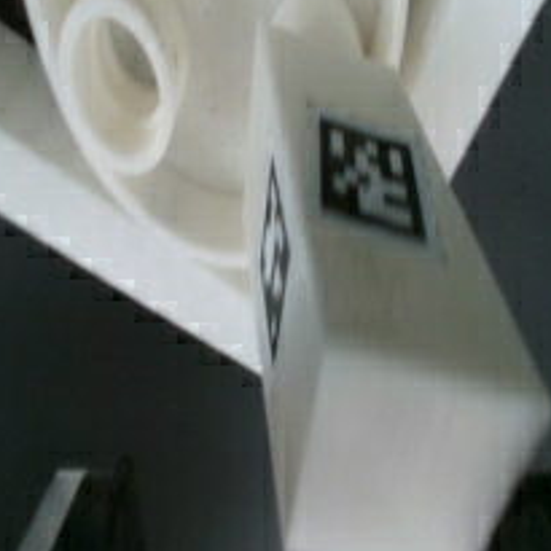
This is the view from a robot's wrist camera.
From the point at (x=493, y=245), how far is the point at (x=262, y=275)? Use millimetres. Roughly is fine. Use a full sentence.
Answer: A string stretched from the point at (x=493, y=245) to the point at (x=262, y=275) would measure 113 mm.
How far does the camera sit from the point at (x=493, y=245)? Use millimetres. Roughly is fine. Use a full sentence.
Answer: Measured from the camera, the point at (x=493, y=245) is 172 mm away.
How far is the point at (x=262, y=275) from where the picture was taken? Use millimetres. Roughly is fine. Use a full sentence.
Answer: The point at (x=262, y=275) has a depth from the camera of 107 mm.
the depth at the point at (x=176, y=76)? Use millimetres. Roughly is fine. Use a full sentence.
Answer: The point at (x=176, y=76) lies at roughly 133 mm from the camera.
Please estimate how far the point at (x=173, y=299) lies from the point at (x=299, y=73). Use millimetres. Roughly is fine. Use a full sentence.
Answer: The Euclidean distance from the point at (x=173, y=299) to the point at (x=299, y=73) measures 81 mm.
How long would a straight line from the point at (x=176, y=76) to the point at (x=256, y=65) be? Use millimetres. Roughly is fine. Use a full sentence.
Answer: The segment joining the point at (x=176, y=76) and the point at (x=256, y=65) has a length of 33 mm.
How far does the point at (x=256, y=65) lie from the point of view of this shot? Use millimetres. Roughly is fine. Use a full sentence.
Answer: The camera sees the point at (x=256, y=65) at a depth of 113 mm.
